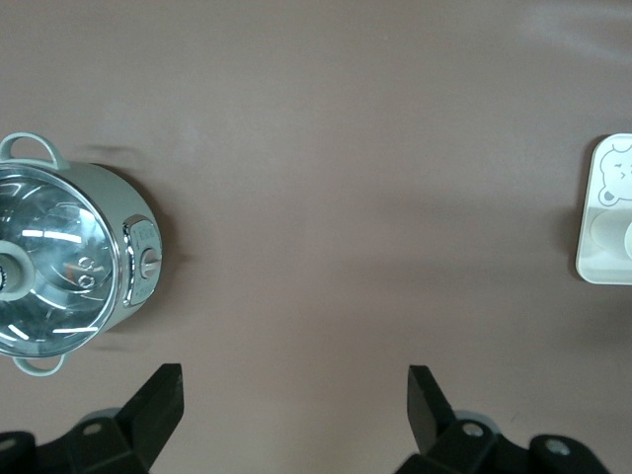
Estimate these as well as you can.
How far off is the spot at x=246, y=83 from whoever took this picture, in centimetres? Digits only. 54.6
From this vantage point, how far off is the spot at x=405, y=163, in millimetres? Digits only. 562
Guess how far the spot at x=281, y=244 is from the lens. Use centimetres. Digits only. 58.5
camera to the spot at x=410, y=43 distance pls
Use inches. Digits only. 21.0
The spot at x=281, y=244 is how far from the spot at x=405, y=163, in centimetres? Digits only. 22.0
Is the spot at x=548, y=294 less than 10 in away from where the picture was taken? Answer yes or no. No.
